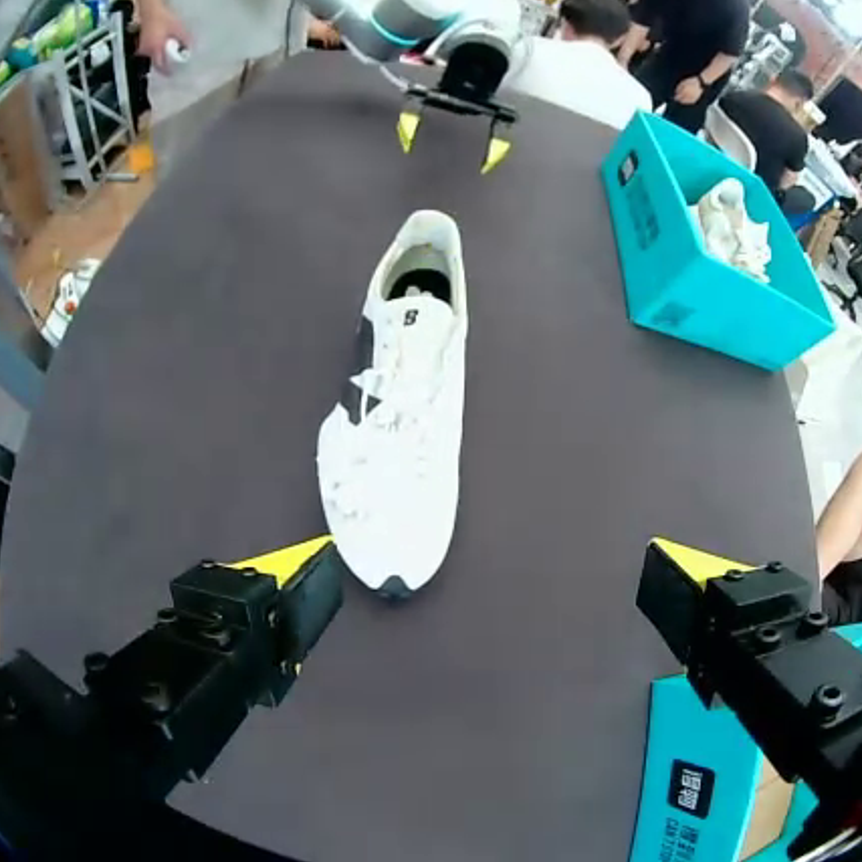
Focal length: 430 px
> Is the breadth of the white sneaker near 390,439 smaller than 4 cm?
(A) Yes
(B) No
(B) No
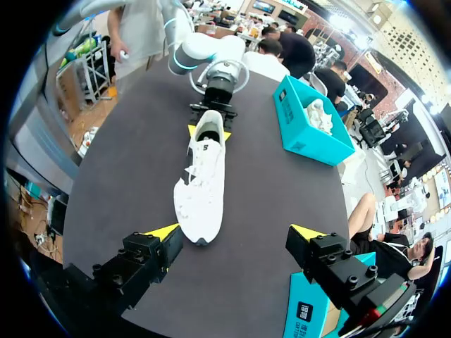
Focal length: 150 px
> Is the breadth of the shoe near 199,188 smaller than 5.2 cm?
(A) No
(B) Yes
(A) No
